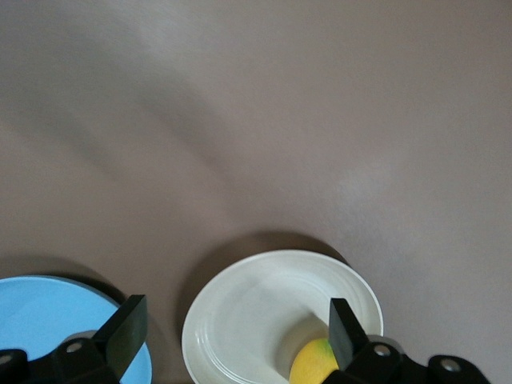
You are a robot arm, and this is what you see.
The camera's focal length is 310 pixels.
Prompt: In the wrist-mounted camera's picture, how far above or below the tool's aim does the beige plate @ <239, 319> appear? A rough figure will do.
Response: down: 7 cm

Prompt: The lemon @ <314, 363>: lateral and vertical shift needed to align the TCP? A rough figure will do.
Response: right: 6 cm, down: 10 cm

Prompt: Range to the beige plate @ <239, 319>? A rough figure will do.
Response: about 31 cm

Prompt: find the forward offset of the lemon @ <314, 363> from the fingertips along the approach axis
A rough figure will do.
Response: about 11 cm

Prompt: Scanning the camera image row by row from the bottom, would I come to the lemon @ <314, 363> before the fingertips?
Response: yes

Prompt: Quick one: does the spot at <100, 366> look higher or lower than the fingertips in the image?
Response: lower

